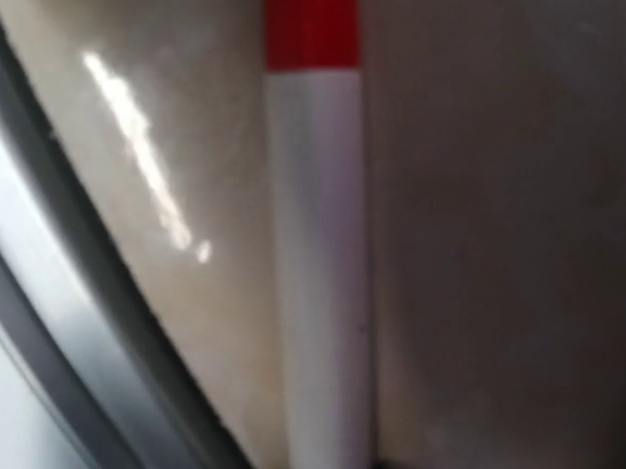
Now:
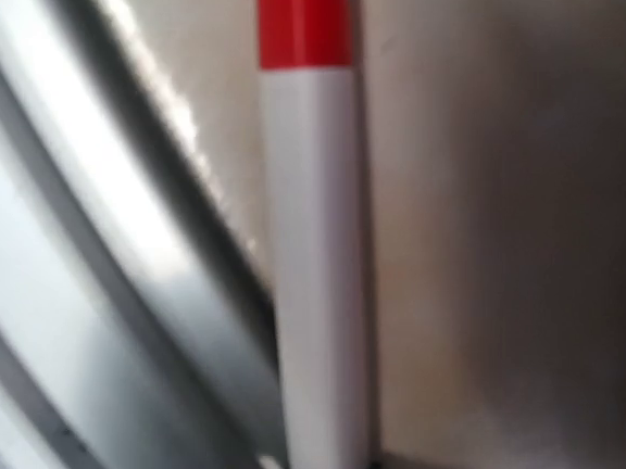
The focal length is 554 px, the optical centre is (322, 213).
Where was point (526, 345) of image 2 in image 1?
out of view
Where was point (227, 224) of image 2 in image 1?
[234, 430]
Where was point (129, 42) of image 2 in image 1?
[144, 275]
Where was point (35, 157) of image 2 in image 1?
[50, 365]
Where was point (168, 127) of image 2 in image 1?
[182, 351]
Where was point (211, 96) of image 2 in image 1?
[222, 327]
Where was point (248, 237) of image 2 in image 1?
[252, 440]
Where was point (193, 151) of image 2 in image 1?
[205, 372]
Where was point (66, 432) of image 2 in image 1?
out of view
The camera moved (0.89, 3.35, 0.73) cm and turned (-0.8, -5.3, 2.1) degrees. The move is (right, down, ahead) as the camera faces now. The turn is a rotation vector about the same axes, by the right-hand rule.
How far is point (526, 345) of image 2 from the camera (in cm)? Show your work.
Match in image 1: out of view, so can't triangulate
Estimated depth ≈ 8.7 cm
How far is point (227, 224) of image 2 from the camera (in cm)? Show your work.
Match in image 1: (234, 430)
Lens distortion: too large to triangulate
Estimated depth ≈ 8.2 cm
